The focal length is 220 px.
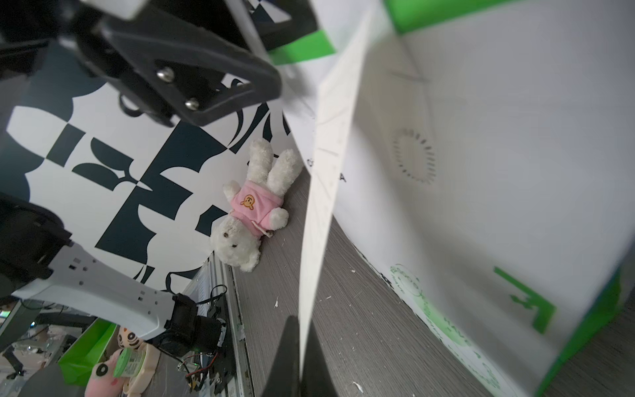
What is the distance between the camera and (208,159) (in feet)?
2.13

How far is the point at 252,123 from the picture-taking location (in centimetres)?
65.8

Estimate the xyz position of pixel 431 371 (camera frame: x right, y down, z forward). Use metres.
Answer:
(0.131, 0.166, 0.230)

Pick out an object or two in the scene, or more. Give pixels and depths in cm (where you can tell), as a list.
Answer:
- bag [481,154]: 6.2 cm
- receipt [329,164]
- pink shirt [251,209]: 54.0 cm

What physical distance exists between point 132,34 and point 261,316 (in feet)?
1.51

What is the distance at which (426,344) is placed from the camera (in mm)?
244

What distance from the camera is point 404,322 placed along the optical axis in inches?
10.58

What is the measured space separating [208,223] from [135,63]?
67.2 cm

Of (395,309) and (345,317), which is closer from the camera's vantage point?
(395,309)

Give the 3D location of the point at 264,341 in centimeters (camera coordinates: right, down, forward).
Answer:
(-7.8, 24.7, 41.8)

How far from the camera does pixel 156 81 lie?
118 millimetres

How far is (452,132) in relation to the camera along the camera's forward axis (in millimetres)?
64

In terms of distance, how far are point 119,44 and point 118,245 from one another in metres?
0.75

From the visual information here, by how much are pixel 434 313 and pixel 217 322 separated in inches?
18.93

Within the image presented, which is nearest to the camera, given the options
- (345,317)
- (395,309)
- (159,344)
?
(395,309)

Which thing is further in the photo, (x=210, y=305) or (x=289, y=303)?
(x=210, y=305)

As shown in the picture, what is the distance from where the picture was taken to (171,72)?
11.7 cm

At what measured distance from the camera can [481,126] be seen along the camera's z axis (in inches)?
2.27
